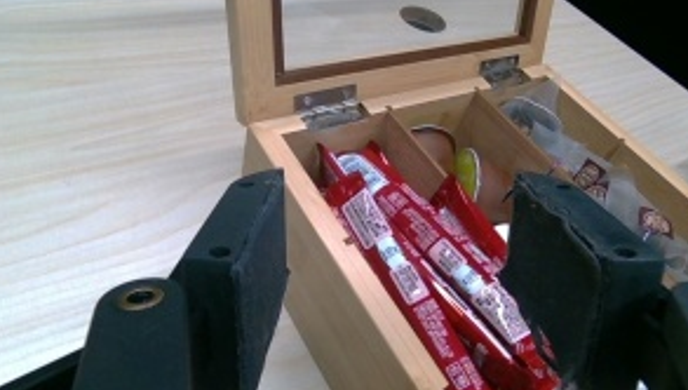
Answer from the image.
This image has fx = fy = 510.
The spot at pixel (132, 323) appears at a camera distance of six centimetres.
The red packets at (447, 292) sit twenty-one centimetres from the camera.
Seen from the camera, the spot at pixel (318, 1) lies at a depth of twenty-five centimetres.
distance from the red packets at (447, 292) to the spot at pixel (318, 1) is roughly fifteen centimetres
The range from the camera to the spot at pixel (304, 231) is twenty-three centimetres.
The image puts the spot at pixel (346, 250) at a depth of twenty-one centimetres.
